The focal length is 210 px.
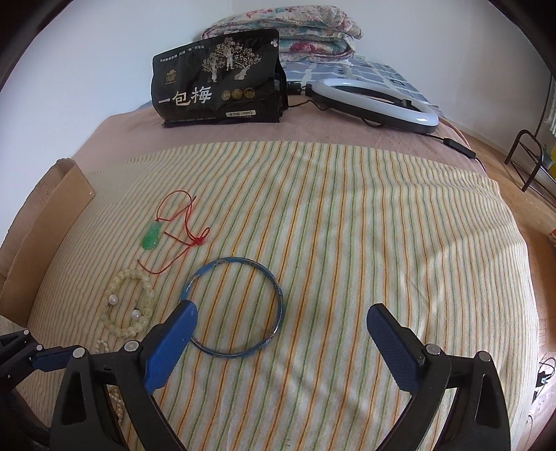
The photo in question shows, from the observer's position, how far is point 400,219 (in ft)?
0.53

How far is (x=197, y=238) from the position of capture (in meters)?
0.16

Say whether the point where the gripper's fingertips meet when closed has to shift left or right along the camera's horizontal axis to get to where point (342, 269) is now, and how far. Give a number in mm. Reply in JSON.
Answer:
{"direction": "right", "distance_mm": 42}

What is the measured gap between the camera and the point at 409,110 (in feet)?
0.78

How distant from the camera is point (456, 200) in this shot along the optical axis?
170mm

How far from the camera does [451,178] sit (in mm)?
190

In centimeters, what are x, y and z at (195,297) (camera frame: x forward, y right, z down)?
(13.6, -5.9, 3.9)

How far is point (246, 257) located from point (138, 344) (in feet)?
0.32

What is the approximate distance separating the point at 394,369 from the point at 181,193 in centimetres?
22.3

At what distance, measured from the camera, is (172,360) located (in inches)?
2.90

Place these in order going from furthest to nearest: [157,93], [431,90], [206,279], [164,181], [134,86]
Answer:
[431,90]
[134,86]
[157,93]
[164,181]
[206,279]

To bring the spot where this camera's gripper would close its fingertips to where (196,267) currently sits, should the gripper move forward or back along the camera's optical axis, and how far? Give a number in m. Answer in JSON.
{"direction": "forward", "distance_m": 0.021}

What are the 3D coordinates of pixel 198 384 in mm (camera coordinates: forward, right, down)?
(105, -51, 90)

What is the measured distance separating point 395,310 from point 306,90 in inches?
15.99

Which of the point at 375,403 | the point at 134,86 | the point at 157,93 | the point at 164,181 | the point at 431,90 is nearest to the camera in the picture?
the point at 375,403

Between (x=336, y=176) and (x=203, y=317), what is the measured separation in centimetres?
16.7

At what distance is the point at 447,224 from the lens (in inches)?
6.08

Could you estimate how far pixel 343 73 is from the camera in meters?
0.57

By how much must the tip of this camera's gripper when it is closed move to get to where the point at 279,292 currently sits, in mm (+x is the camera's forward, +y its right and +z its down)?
(5, -1, -4)

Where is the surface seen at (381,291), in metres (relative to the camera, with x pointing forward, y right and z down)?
(0.131, 0.069, 0.034)

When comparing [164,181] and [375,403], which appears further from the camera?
[164,181]

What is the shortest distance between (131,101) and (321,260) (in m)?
0.86

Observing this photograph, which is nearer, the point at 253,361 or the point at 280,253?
the point at 253,361

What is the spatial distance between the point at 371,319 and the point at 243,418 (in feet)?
0.31

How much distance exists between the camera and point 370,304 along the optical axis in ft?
0.42

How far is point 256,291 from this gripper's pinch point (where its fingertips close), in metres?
0.02

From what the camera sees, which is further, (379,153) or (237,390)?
(379,153)
